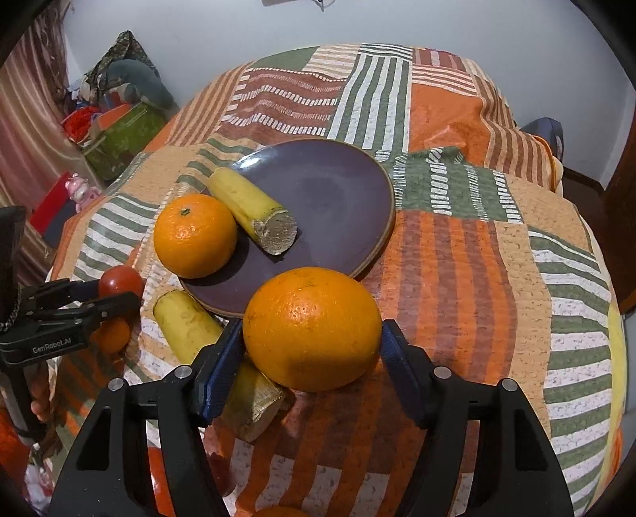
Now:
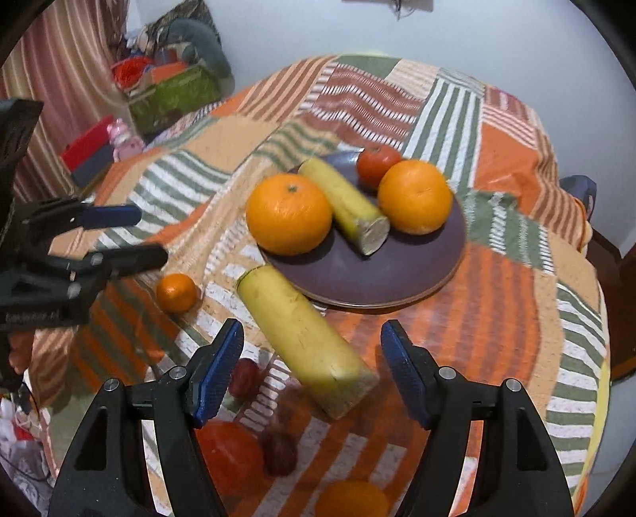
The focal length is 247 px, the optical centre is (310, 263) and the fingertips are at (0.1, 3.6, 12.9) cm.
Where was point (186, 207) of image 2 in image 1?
[127, 249]
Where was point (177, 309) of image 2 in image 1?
[113, 350]
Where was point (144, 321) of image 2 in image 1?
[99, 364]
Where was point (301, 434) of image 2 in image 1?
[230, 456]
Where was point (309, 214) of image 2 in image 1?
[204, 232]
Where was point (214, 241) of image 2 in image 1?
[147, 278]
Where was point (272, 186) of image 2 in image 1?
[168, 213]
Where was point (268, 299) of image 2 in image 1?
[170, 324]
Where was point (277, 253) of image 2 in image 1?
[189, 276]
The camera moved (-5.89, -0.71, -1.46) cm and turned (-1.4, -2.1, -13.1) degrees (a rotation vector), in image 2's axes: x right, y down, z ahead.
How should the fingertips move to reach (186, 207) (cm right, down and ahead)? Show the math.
Match in image 1: (127, 249)
Lens distortion: too large to triangulate
Depth ≈ 26.4 cm
Right of the camera ≈ -15.0 cm
Down from the camera ≈ -6.8 cm
Offset = (right, down, depth) - fingertips = (-15.0, -6.8, 26.4) - (0.1, 3.6, 12.9) = (-15.1, -10.4, 13.5) cm
Between the fingers? no
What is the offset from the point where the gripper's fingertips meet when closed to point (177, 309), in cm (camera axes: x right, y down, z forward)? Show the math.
Match in image 1: (113, 350)
Lens distortion: too large to triangulate
Depth ≈ 17.1 cm
Right of the camera ≈ -10.5 cm
Down from the camera ≈ 3.6 cm
Offset = (right, down, depth) - fingertips = (-10.5, 3.6, 17.1) - (0.1, 3.6, 12.9) = (-10.6, 0.0, 4.2) cm
Between the fingers? no
